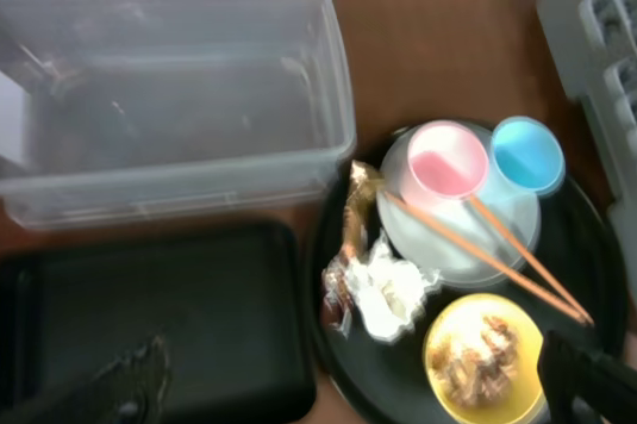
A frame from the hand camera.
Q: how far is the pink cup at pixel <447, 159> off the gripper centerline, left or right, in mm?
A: right 92 millimetres
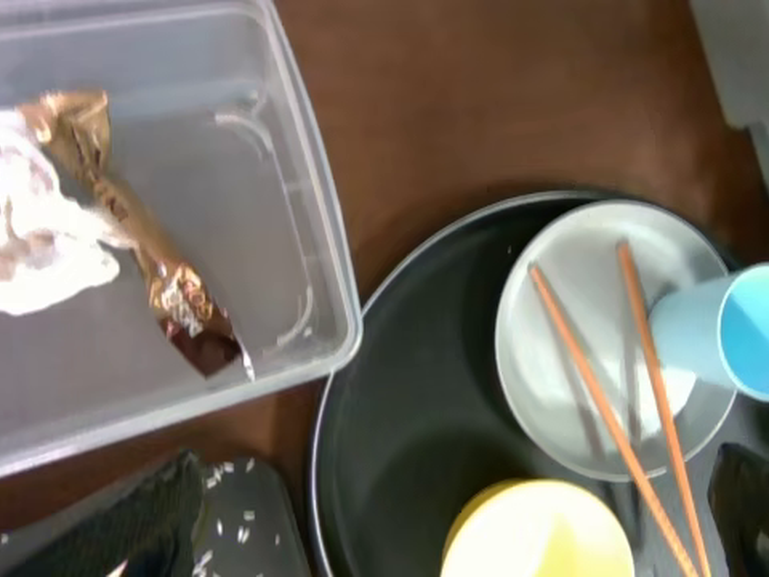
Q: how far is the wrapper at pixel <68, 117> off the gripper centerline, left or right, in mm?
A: left 203 millimetres
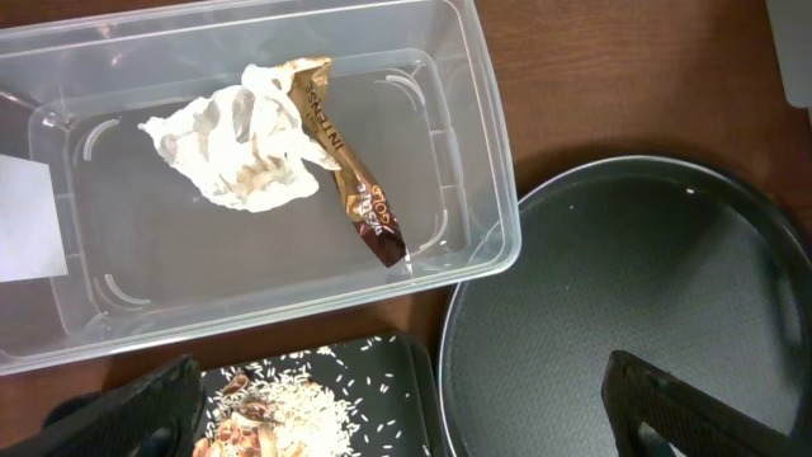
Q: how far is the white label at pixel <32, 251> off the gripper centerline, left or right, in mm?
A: left 247 millimetres
